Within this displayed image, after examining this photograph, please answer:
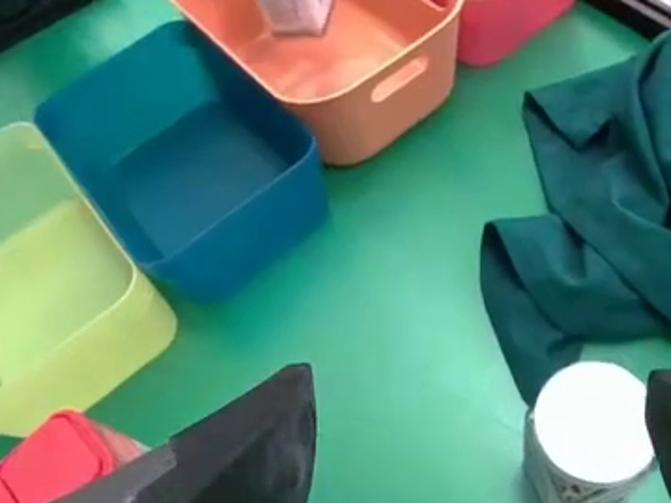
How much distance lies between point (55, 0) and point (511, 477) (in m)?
0.614

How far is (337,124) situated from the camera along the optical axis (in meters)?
0.395

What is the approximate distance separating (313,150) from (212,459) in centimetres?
30.9

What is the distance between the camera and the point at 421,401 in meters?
0.338

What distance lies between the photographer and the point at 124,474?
6.9cm

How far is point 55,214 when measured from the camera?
48.8cm

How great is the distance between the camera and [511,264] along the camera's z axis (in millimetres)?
350

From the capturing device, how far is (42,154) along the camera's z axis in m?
0.462

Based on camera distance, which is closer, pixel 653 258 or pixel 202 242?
pixel 653 258

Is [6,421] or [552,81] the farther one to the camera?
[552,81]

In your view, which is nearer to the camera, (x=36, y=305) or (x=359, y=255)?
(x=359, y=255)

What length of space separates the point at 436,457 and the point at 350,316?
103 millimetres

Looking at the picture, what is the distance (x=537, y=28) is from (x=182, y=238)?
317mm

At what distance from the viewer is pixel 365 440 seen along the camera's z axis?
335 mm

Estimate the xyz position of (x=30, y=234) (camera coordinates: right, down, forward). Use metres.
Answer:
(-0.222, -0.011, 0.485)

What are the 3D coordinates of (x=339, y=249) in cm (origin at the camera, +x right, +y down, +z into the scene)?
(0.4, -0.1, 41.0)

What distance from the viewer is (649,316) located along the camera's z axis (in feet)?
1.021
